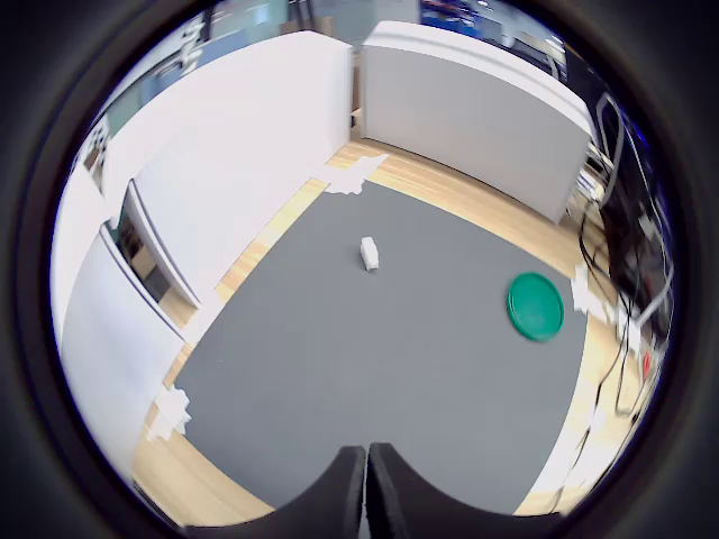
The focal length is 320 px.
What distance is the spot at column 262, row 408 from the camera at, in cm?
about 24.9 cm
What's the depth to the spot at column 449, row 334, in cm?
about 29.5 cm
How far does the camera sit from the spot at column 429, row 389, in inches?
about 10.4 in
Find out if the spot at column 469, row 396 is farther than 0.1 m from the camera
yep
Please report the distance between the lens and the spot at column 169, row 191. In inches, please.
about 7.5 in
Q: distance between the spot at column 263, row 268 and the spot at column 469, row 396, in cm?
about 24.9 cm
